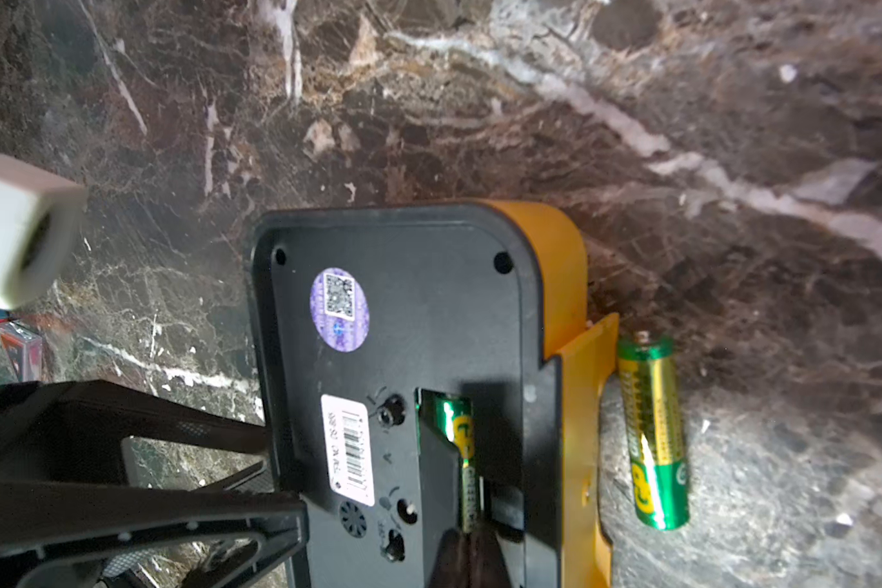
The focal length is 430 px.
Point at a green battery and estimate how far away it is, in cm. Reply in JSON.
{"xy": [646, 359], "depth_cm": 10.9}
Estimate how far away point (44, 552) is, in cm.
10.2
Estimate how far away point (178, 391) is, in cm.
25.7
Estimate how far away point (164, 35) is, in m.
0.200
